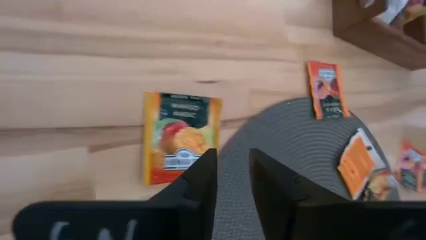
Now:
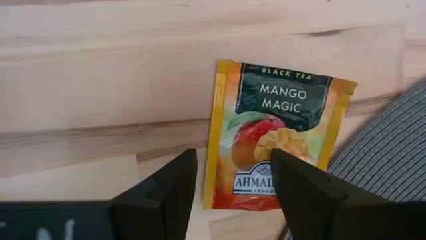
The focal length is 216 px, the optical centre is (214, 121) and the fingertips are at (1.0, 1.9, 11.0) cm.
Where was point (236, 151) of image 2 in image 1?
[162, 142]
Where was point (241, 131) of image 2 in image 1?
[163, 130]
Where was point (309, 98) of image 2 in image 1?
[199, 109]
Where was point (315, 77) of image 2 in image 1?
[202, 99]
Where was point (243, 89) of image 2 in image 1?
[161, 106]
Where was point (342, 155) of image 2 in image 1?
[227, 149]
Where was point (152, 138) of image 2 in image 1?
[99, 136]
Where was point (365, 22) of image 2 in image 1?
[227, 78]
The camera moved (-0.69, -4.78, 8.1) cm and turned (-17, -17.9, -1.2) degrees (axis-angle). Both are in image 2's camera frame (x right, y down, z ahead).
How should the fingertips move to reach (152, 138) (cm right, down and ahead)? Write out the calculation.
Same point in image 1: (99, 136)
Lens distortion: small
With the camera's turn undone = (99, 136) rotated by (17, 17.9, 1.2) degrees = (174, 71)
Disparity in y = 71 - 138 = -67 px
Pixels from centre = 71 - 121 = -50 px
Depth = (focal length * move down - pixels from centre * move ahead) / disparity = (216 * (-4.78) - (-50) * 8.1) / (-67) = (-1032.48 - (-405)) / (-67) = -627.48 / (-67) = 9.4 cm
Right of the camera = (x - centre x) * depth / focal length = (152 - 214) * 9.4 / 216 = -2.7 cm
Down from the camera = (y - centre y) * depth / focal length = (138 - 121) * 9.4 / 216 = 0.7 cm
From the fingertips = (right, down, depth) - fingertips = (-2.7, 0.7, 9.4) - (1.0, 1.9, 11.0) = (-3.7, -1.2, -1.6) cm
Would the fingertips close on that exact spot? maybe
